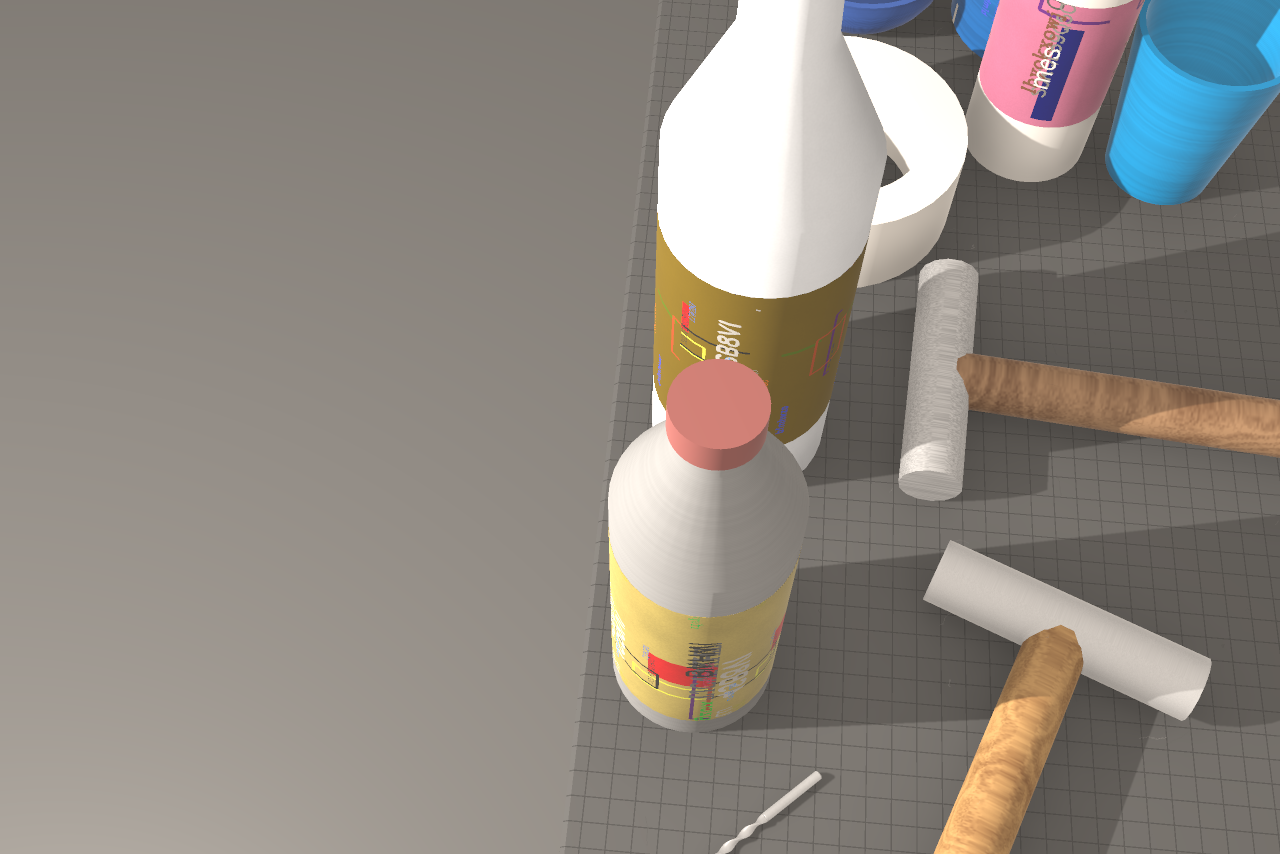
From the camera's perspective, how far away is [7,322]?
160.2 centimetres

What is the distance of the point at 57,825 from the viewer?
4.374ft

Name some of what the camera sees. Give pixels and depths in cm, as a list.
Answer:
- hammer (1044, 684): 56.3 cm

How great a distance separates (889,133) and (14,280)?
1.23 metres

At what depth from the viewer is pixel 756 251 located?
47.7 cm

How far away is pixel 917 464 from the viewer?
61.1 cm

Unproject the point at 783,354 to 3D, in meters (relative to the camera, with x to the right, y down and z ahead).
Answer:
(0.052, -0.026, 0.533)

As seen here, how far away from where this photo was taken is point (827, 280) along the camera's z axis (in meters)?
0.50

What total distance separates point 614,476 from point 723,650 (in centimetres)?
7.7

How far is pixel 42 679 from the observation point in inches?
55.17

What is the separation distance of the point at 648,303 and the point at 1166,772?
0.30m

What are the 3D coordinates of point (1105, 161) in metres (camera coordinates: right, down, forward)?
(0.230, -0.131, 0.722)

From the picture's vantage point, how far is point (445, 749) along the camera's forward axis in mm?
1370

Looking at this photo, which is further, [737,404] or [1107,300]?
[1107,300]

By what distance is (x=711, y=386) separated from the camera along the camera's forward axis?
420mm

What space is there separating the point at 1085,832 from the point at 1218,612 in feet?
0.37

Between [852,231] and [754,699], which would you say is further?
[754,699]

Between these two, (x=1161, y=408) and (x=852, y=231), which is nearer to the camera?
(x=852, y=231)
